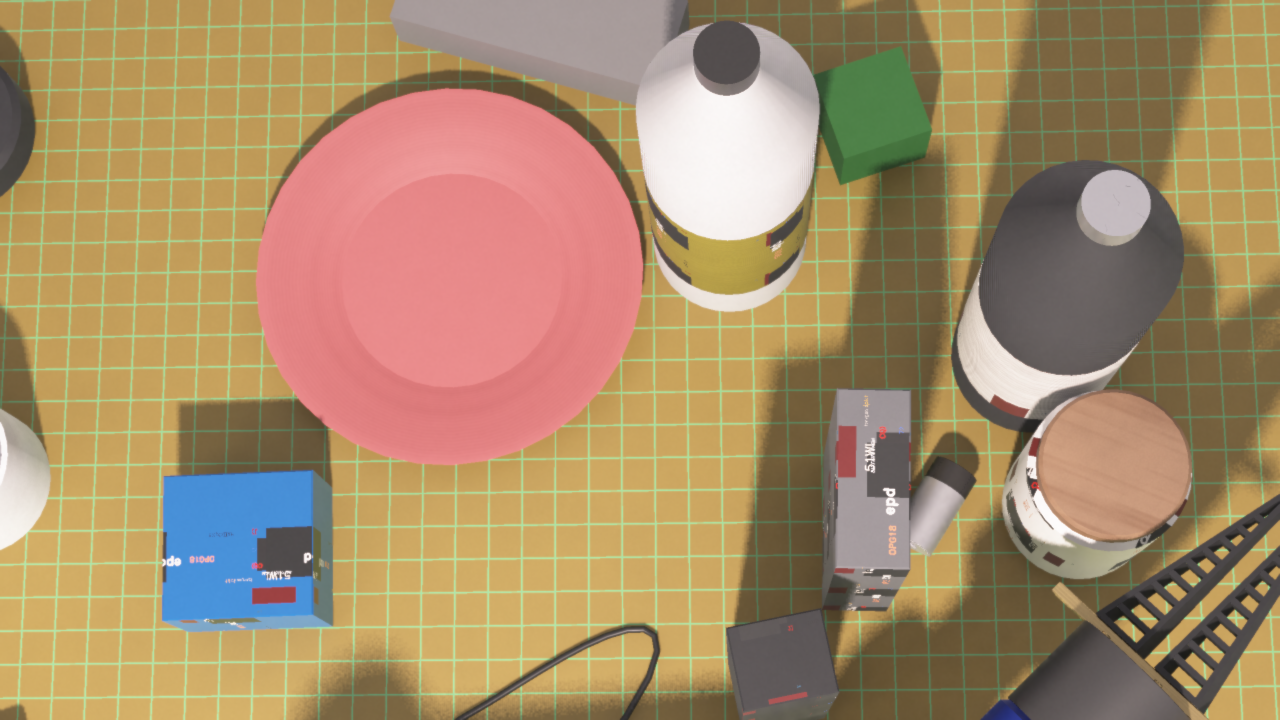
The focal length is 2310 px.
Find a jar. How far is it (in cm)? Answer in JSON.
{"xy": [1097, 483], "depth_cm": 114.9}
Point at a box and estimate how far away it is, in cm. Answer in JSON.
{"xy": [247, 551], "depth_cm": 123.9}
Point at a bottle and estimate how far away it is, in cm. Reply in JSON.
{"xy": [728, 162], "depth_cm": 107.7}
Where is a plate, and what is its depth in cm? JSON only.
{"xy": [449, 276], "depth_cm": 132.8}
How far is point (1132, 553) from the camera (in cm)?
119.1
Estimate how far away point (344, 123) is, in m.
1.337
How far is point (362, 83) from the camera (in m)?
1.360
